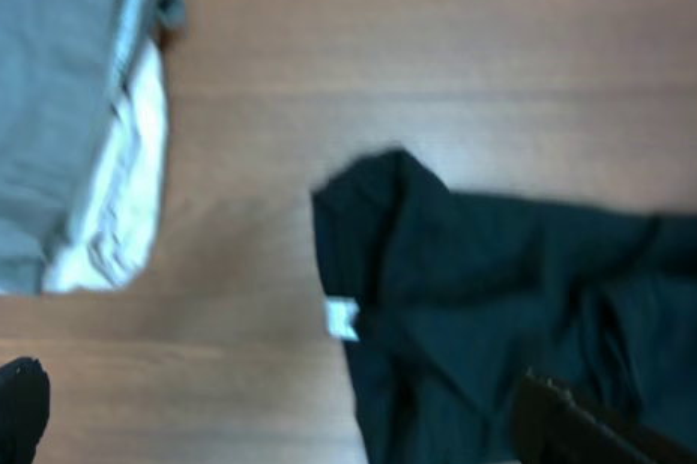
If the cream garment at 98,263 were pushed directly toward the centre of the photo, which way would it move in the image, right or left?
right

If you stood in front of the camera looking at it, would the cream garment at 98,263 be on your right?
yes

